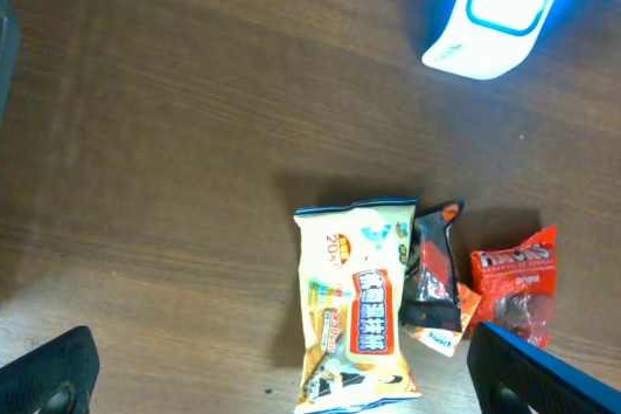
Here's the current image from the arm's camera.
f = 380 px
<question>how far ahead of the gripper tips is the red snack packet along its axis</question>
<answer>0.261 m in the pointing direction.</answer>
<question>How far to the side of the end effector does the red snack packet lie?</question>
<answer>My estimate is 0.242 m to the right.</answer>
